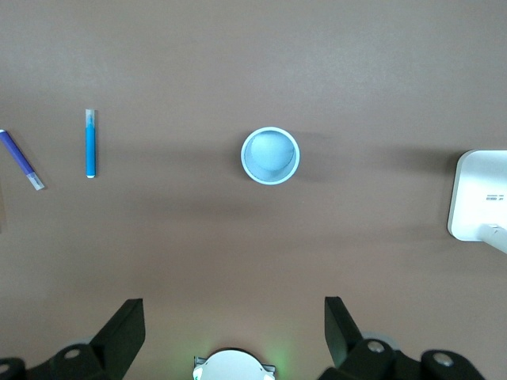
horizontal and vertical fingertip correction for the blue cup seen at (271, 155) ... 44 mm right and 78 mm up
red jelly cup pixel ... not in view
